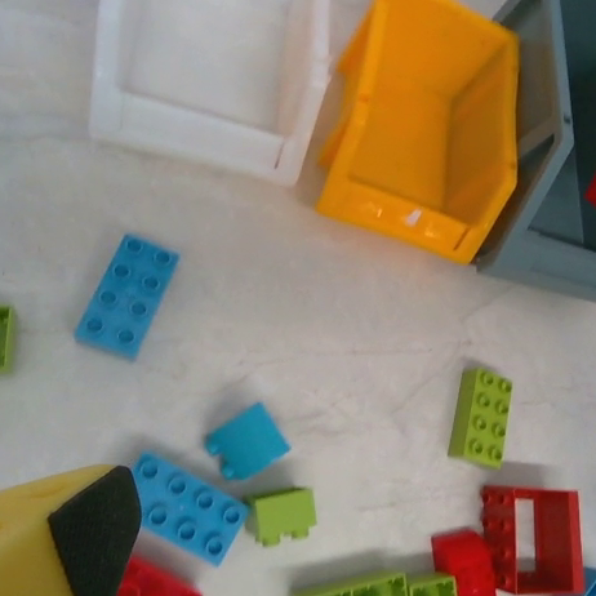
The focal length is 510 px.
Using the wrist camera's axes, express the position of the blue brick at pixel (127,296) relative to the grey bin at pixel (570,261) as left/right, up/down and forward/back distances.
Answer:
left: 28.0 centimeters, down: 2.7 centimeters, back: 10.5 centimeters
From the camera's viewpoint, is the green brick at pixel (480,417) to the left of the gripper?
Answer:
no
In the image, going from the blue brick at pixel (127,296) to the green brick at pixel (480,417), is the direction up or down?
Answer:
down
